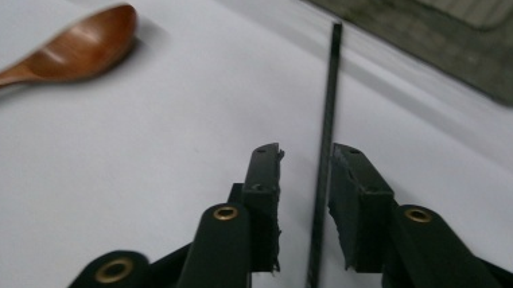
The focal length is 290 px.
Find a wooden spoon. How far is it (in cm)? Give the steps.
Pixel: (92, 43)
Opposite edges: (17, 83), (135, 24)
Size in pixels = √((135 − 17)² + (83 − 24)²) = 132 px
True size ≈ 7.0 cm
Depth = focal length × true size / size in pixels = 290 × 7.0 / 132 = 15.4 cm
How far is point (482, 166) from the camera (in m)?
0.131
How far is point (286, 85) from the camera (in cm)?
15.8
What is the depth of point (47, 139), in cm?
15.3
